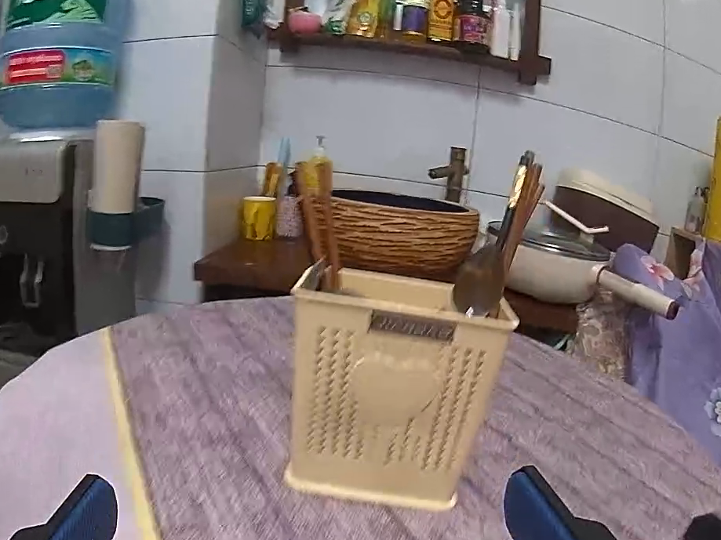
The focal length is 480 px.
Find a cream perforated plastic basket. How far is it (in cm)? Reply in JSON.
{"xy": [396, 374], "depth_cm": 30.1}
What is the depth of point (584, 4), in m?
0.971
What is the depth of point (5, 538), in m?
0.256
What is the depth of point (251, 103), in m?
1.150
